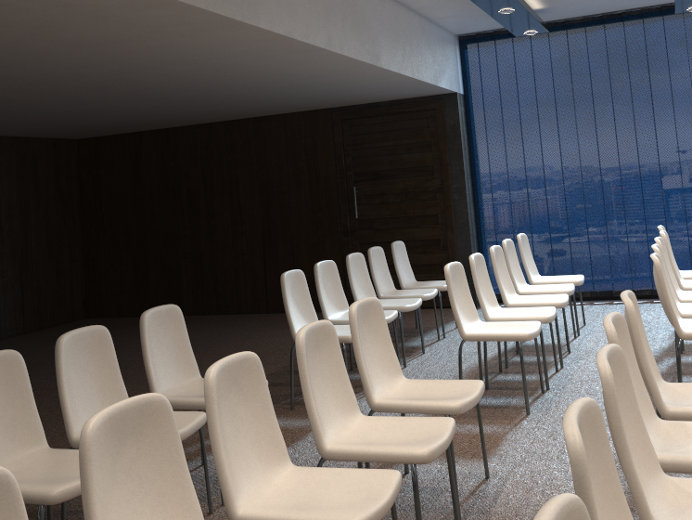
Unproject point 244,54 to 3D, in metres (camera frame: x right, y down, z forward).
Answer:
(-0.73, -1.46, 5.68)

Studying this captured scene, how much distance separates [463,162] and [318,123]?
1.87 m

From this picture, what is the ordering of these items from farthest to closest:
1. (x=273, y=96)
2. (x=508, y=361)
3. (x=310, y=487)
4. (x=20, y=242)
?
(x=20, y=242) → (x=273, y=96) → (x=508, y=361) → (x=310, y=487)

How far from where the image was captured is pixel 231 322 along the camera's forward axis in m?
9.91

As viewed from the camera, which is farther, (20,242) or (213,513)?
(20,242)

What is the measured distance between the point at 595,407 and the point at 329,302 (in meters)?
4.54

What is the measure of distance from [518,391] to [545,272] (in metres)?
3.84

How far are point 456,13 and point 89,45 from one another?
430 centimetres

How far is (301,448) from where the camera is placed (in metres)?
4.86

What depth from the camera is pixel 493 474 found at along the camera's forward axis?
418cm

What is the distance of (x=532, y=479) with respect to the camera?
4055mm

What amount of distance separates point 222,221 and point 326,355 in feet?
23.6

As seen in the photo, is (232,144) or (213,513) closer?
(213,513)

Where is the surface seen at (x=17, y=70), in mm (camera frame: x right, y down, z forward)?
(-2311, -1323, 5607)

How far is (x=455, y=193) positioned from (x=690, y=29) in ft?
10.2

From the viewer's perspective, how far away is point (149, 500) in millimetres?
2404

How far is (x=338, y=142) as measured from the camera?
979 cm

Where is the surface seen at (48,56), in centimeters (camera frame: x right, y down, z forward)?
(-194, -132, 519)

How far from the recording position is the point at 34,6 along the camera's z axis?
390cm

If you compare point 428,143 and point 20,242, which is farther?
point 20,242

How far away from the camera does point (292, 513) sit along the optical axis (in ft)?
8.55

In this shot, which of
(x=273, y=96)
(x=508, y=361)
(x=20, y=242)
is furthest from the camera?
(x=20, y=242)

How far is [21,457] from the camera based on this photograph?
3436mm
